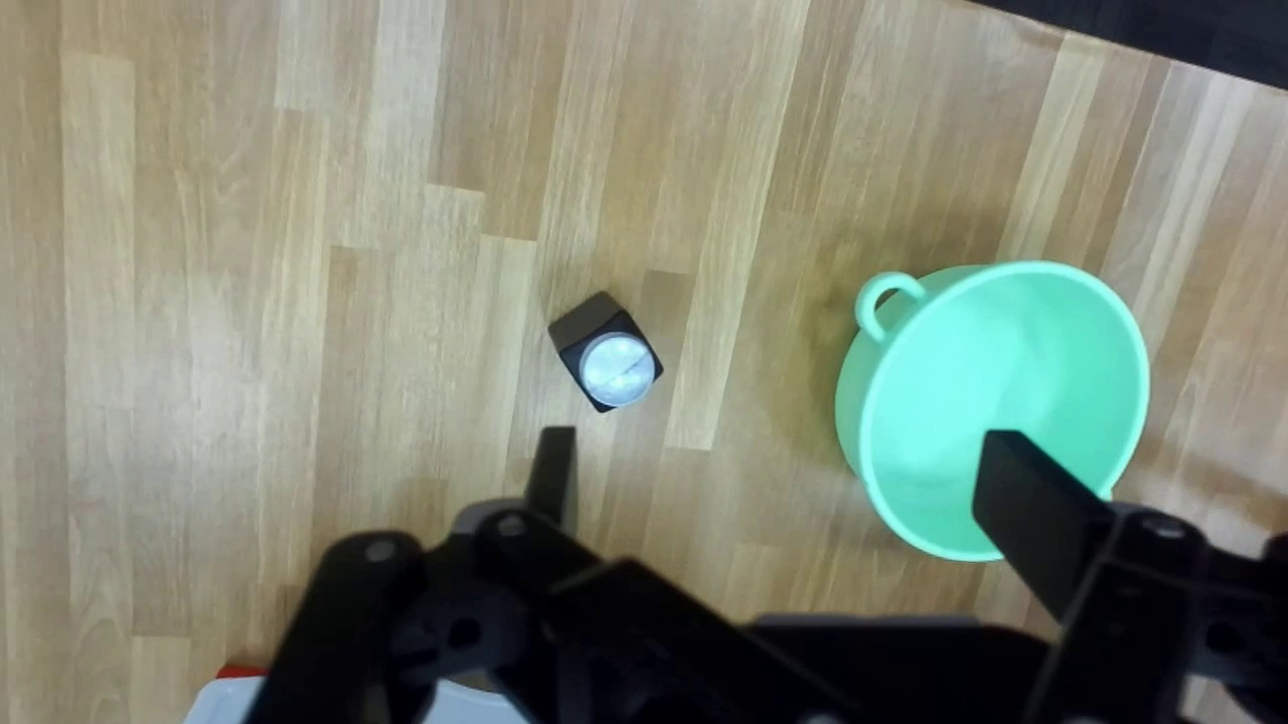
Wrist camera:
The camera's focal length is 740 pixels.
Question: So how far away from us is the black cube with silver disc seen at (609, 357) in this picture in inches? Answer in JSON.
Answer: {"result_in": 12.0}

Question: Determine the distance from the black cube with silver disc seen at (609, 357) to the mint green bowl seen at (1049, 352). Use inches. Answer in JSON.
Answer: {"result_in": 10.3}

